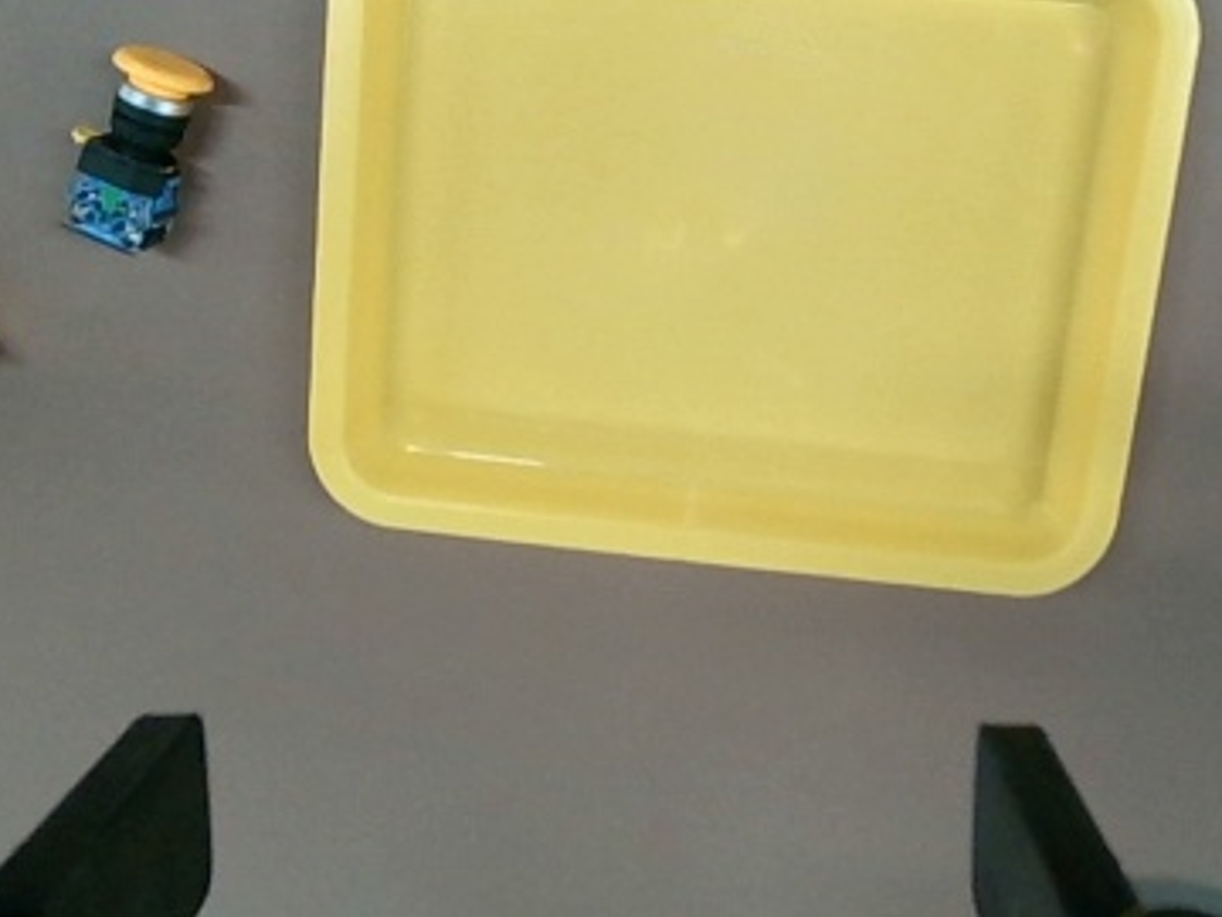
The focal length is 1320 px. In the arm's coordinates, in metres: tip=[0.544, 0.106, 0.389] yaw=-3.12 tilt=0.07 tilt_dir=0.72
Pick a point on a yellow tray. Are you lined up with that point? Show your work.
Yellow tray: pixel (741, 222)
Spot straight below the gripper: (709, 269)
Gap right in the image ≈ 0.013 m
Gap up in the image ≈ 0.020 m
Image right, in the arm's axes = (cos(yaw), sin(yaw)) = (cos(-3.12), sin(-3.12)) = (-1.000, -0.022)
Image up, in the arm's axes = (-sin(yaw), cos(yaw)) = (0.022, -1.000)
Move = gap right × image right + gap up × image up = 0.013 × (-1.000, -0.022) + 0.020 × (0.022, -1.000) = (-0.013, -0.020) m
New position = tip + move = (0.544, 0.106) + (-0.013, -0.020) = (0.531, 0.086) m
Length of the move = √((-0.013)² + (-0.020)²) = 0.024 m
Lined up (within 0.02 m)? 0.024 ≥ 0.02, so no
